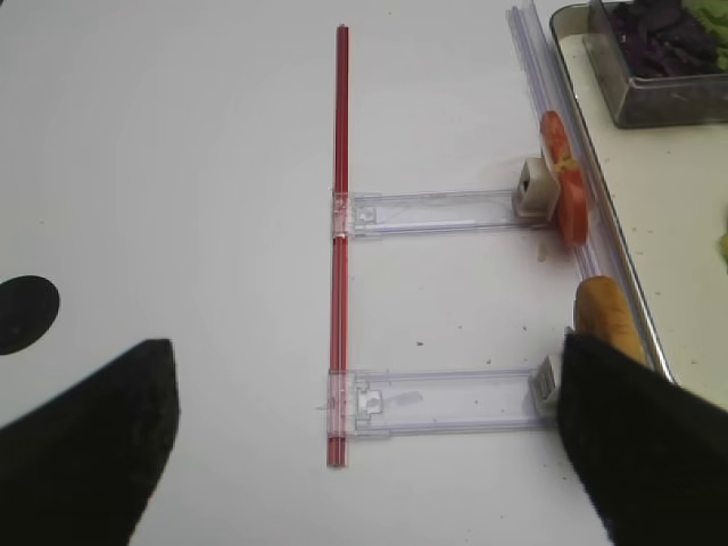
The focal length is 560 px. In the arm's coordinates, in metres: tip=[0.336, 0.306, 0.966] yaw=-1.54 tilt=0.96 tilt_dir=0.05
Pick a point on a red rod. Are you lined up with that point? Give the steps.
Red rod: at (339, 279)
Where the gripper would land if lowered straight down: (376, 520)
Error right in the picture ≈ -0.022 m
Error up in the picture ≈ 0.148 m
Picture right, in the arm's axes = (cos(yaw), sin(yaw)) = (cos(-1.54), sin(-1.54)) = (0.031, -1.000)
Picture up, in the arm's axes = (-sin(yaw), cos(yaw)) = (1.000, 0.031)
Move = error right × picture right + error up × picture up = -0.022 × (0.031, -1.000) + 0.148 × (1.000, 0.031) = (0.147, 0.027) m
Target = tip + move = (0.336, 0.306) + (0.147, 0.027) = (0.483, 0.333) m
Distance to move = √(0.147² + 0.027²) = 0.149 m
Lined up (within 0.02 m)? 0.149 ≥ 0.02, so no
